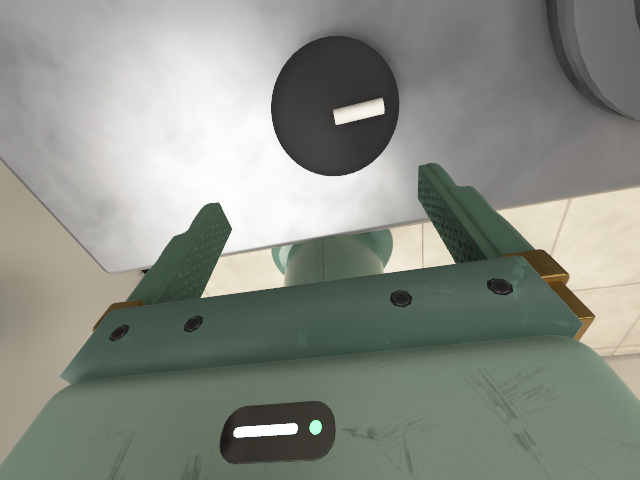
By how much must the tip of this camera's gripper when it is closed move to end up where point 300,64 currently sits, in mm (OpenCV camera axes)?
(-11, -87, 15)

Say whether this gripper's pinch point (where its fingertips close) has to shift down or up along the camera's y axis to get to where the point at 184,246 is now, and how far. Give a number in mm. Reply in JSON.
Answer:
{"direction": "down", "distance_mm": 26}

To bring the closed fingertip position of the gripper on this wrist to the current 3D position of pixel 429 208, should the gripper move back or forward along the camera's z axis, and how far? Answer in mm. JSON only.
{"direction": "back", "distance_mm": 23}

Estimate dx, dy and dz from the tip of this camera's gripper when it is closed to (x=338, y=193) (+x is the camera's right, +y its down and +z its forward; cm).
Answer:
(1.9, -2.2, 10.4)

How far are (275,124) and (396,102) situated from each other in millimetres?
85

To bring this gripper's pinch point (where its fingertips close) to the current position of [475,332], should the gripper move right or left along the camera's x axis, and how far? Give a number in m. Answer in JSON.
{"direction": "right", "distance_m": 0.031}

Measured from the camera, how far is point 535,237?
4.018ft

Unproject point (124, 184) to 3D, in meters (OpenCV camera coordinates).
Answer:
(-0.190, -0.054, 0.257)

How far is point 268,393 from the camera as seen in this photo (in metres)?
0.048

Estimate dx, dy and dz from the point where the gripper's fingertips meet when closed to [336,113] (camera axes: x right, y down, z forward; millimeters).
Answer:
(12, -62, 27)

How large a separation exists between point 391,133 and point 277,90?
0.085 metres

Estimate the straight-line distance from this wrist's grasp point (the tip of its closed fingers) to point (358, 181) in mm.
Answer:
108

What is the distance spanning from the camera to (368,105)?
0.571ft

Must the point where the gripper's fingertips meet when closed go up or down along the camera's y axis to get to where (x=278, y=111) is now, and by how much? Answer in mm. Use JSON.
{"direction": "up", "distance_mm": 66}

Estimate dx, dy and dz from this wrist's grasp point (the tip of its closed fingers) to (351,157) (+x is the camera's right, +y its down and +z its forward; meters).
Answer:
(0.025, -0.039, 0.047)

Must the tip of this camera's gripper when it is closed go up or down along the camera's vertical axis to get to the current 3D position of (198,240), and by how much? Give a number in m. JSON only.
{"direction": "down", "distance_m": 0.023}

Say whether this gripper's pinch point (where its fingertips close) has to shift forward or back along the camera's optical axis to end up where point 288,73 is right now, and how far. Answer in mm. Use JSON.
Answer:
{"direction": "forward", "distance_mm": 19}

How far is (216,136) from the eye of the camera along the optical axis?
0.228 metres

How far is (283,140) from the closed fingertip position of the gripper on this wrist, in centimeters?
7.2

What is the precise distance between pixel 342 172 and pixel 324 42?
0.275ft
